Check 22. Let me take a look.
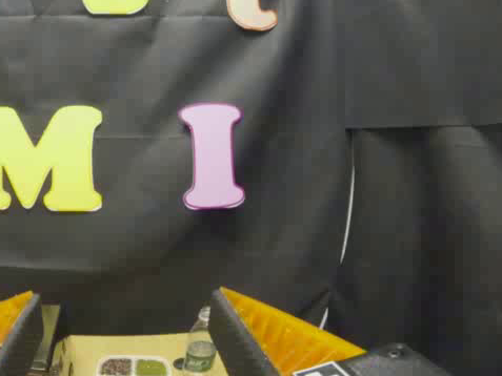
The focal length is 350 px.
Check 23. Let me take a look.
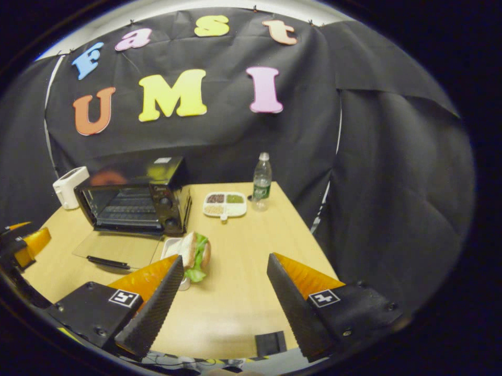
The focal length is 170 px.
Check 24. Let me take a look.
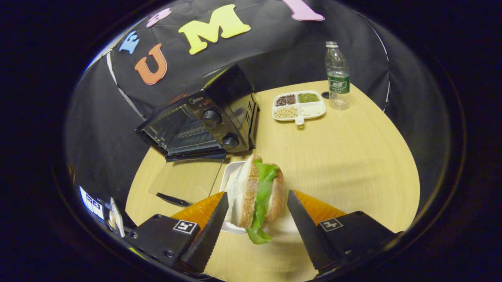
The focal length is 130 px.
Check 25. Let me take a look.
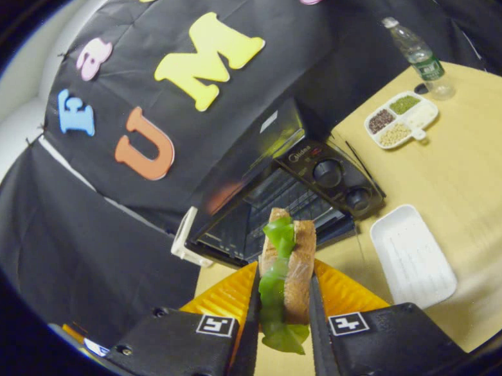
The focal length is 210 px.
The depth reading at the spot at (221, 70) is 58 centimeters.
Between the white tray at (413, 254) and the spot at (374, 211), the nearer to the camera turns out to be the white tray at (413, 254).
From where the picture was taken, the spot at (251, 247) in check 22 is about 90 centimeters away.
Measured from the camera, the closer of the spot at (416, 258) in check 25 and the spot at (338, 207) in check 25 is the spot at (416, 258) in check 25.
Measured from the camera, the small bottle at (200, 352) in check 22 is 56 centimeters away.
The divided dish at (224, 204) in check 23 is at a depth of 61 centimeters.
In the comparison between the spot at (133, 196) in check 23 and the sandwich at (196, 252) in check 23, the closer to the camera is the sandwich at (196, 252) in check 23.
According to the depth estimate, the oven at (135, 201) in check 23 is 54 centimeters from the camera.
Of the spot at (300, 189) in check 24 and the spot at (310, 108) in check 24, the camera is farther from the spot at (310, 108) in check 24.
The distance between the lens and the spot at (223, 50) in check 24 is 46 centimeters.
